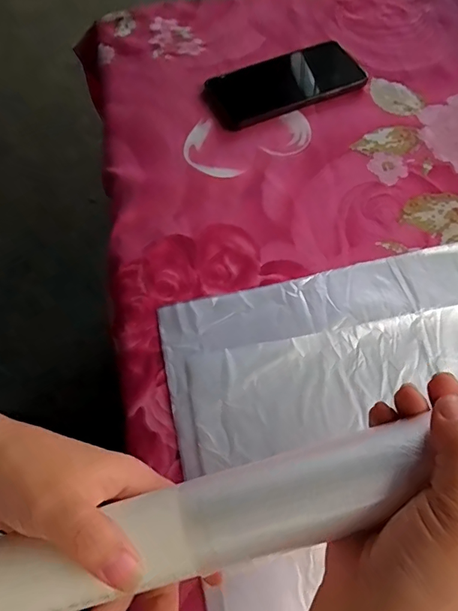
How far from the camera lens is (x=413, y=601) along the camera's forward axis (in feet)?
0.547

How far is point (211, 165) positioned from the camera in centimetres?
42.6

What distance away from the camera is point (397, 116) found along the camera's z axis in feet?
1.495

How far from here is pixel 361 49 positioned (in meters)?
0.498

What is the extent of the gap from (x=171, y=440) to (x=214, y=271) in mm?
142

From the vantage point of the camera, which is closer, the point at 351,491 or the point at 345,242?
the point at 351,491

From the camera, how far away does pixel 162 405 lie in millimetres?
332

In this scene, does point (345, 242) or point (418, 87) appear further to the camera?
point (418, 87)

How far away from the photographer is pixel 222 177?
1.386 ft

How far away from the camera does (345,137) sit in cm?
44.2

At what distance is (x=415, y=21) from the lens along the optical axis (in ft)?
1.710

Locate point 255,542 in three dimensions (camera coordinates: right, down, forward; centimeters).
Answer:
(1.1, 10.1, 19.2)

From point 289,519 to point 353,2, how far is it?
1.909ft

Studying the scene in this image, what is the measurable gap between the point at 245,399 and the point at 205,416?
0.032 meters

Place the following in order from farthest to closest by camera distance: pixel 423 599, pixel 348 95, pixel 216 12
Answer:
pixel 216 12 → pixel 348 95 → pixel 423 599

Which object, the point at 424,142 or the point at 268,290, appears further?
the point at 424,142

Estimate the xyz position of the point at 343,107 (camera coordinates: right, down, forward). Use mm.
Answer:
(118, -204, 462)

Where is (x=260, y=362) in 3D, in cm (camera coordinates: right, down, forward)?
(2.4, 4.3, 34.2)

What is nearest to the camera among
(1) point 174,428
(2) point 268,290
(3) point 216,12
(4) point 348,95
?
(1) point 174,428

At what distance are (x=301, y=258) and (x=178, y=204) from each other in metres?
0.123

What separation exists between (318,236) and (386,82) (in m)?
0.214

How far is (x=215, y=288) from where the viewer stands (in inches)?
14.77

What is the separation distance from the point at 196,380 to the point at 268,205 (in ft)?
0.572
